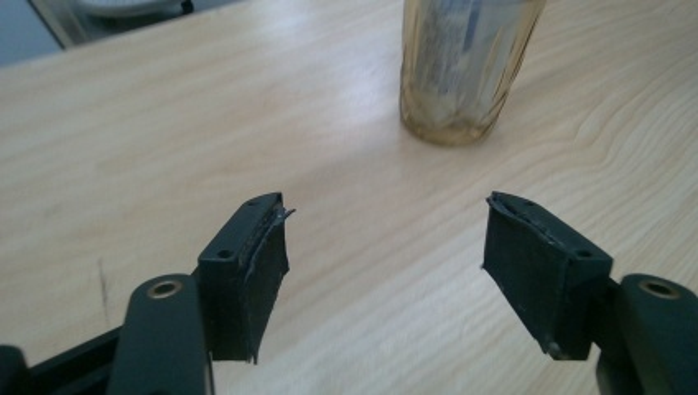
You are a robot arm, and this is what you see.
(1) Along the viewing direction, how far away is the cup at <465, 71>? In cm, please.
Solution: 21.3 centimetres
(2) How far away does the spot at <17, 69> sit from the point where this was shot? In cm, please.
Solution: 32.2 centimetres
(3) Quick one: depth of the spot at <530, 111>? In cm, please.
Solution: 27.3 centimetres
(4) What is the Euclidean distance between the spot at <415, 97> and the cup at <465, 71>? In cm, please.
Solution: 3.8 centimetres
(5) What is the depth value of the spot at <456, 163>? In cm, please.
Solution: 24.2 centimetres
(6) Could you tell me how far apart the spot at <557, 124> and the spot at <456, 163> really are? In cm, please.
Solution: 9.1 centimetres
(7) How far into the scene is the spot at <148, 221>, counting from the camera? In cm, please.
Solution: 21.8 centimetres
